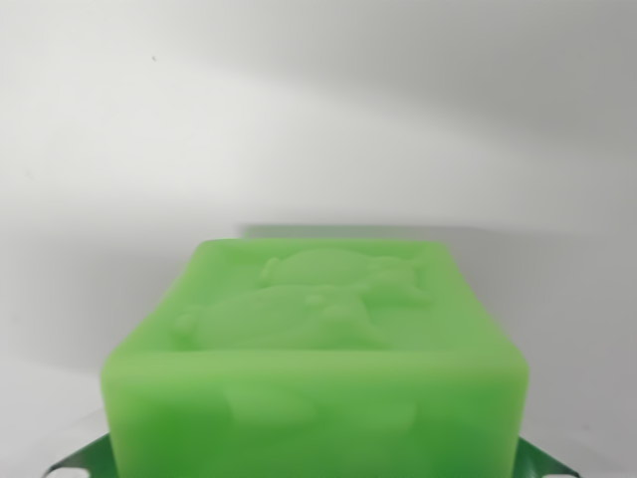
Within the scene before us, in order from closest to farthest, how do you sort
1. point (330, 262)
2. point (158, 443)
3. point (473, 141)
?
point (158, 443), point (330, 262), point (473, 141)

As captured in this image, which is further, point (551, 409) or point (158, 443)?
point (551, 409)

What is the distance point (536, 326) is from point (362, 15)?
0.276 ft

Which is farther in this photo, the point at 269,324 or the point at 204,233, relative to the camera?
the point at 204,233

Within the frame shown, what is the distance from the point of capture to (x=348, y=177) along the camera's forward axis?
116mm

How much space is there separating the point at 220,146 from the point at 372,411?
0.231ft

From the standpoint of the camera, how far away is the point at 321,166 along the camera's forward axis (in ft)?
0.378

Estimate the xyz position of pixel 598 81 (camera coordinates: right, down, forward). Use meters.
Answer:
(0.059, -0.034, 0.109)

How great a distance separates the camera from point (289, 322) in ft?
0.246

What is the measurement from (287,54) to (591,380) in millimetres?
110

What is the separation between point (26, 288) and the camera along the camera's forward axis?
124 mm

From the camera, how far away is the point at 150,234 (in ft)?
0.393

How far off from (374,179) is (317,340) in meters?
0.053

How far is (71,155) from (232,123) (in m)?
0.037

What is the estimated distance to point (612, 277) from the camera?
0.122 m

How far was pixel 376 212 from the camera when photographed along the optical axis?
0.387 feet

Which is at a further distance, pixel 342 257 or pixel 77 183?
pixel 77 183

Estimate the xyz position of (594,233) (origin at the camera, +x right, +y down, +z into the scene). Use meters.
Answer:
(0.063, -0.002, 0.119)

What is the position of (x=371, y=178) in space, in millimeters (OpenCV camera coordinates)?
(10, -14, 116)

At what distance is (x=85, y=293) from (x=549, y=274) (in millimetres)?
113

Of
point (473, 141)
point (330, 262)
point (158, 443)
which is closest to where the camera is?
point (158, 443)

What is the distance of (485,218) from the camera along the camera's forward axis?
0.118 meters

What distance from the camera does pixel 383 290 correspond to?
0.277ft
